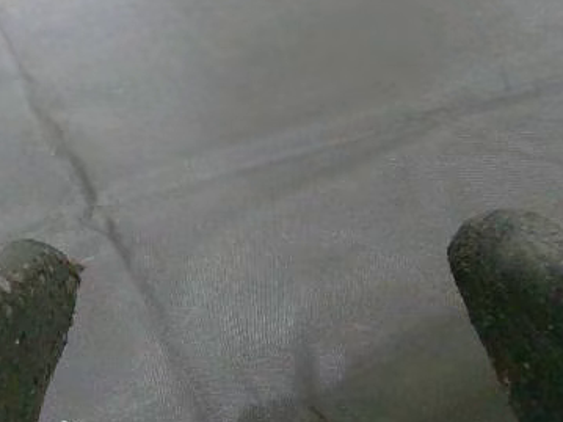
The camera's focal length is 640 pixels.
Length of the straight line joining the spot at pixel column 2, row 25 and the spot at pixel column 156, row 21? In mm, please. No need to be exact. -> 68 millimetres
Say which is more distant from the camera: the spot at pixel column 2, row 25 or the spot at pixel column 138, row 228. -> the spot at pixel column 2, row 25
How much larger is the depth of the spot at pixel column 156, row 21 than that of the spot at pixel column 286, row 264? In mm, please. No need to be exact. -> 90 millimetres
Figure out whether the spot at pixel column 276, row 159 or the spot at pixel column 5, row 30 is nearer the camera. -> the spot at pixel column 276, row 159
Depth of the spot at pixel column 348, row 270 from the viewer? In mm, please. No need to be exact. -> 196 millimetres
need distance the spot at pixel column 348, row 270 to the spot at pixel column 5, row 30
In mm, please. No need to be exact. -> 186 millimetres
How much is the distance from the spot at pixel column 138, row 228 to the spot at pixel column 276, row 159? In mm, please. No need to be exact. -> 58 millimetres
